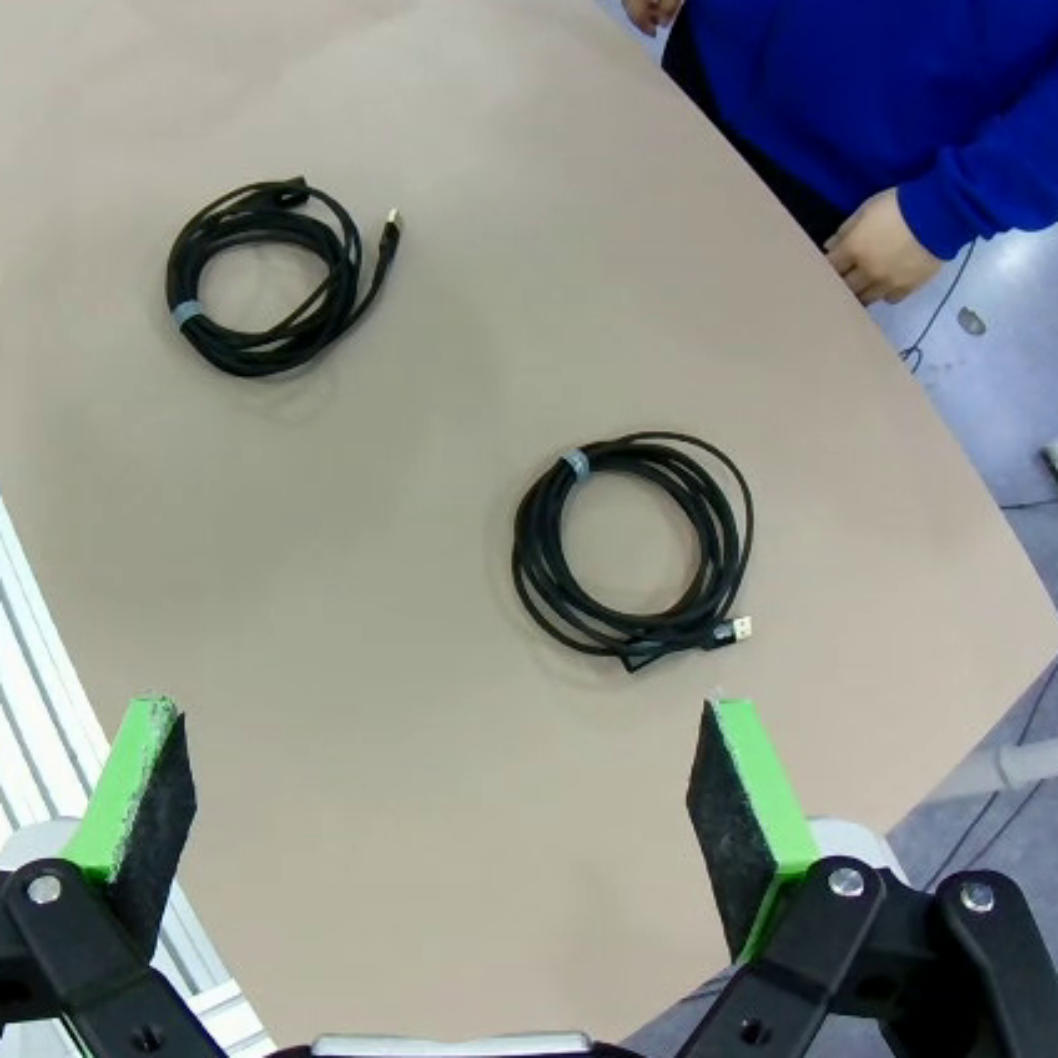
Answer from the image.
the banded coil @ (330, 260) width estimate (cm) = 13.1
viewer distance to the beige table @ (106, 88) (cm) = 61.4
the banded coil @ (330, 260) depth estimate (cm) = 56.2
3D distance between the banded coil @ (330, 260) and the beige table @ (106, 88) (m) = 0.249
